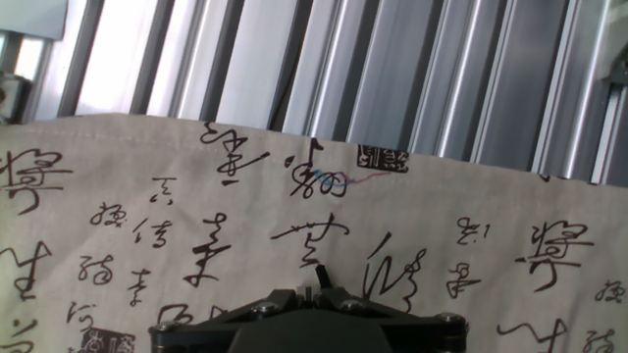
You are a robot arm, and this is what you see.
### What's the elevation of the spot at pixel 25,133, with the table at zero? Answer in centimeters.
1.5

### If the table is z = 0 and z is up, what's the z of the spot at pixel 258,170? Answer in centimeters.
0.0

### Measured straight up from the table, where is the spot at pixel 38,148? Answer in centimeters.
1.9

